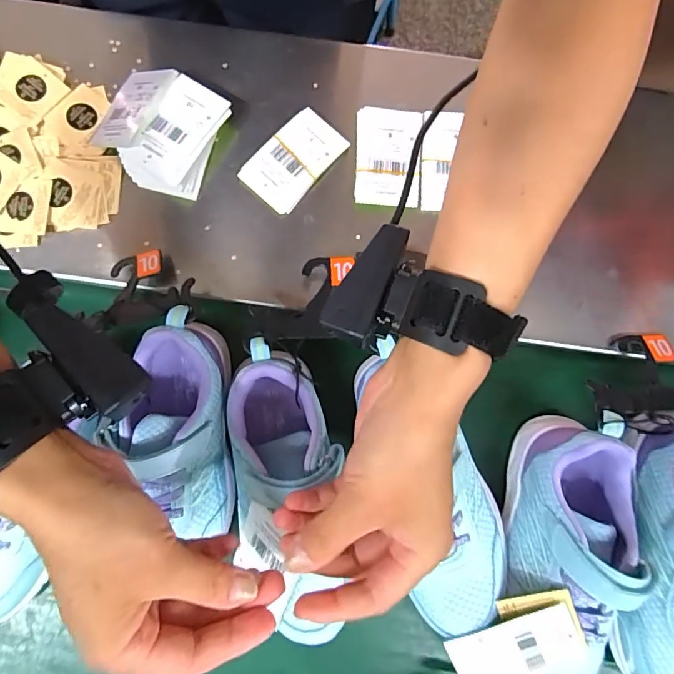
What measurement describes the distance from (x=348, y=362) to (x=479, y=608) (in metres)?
0.179

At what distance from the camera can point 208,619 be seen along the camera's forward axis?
240mm

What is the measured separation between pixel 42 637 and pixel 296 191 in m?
0.377

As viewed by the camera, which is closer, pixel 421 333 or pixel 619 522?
pixel 421 333

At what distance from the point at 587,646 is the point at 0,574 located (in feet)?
1.237

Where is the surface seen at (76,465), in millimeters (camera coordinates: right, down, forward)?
(-119, 57, 212)

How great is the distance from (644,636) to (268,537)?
258 mm

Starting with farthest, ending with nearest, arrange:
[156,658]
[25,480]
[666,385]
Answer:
[666,385] > [156,658] > [25,480]

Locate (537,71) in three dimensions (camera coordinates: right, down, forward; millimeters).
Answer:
(89, -119, 197)

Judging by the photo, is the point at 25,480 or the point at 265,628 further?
the point at 265,628

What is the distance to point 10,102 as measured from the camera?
33.1 cm

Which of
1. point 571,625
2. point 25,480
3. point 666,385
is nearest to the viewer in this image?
point 25,480

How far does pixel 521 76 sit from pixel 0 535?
0.401 meters

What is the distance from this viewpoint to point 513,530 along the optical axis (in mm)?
350

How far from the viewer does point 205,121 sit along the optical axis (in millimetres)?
336

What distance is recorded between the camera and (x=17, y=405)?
0.654 ft

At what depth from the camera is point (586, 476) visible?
36.2cm

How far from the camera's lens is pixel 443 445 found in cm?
22.8

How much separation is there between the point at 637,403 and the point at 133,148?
40.8 centimetres

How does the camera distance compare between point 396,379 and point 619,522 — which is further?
point 619,522

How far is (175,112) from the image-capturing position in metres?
0.334

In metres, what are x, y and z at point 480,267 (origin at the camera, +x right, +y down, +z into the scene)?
(0.067, -0.034, 0.218)

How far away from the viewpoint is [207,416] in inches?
12.34
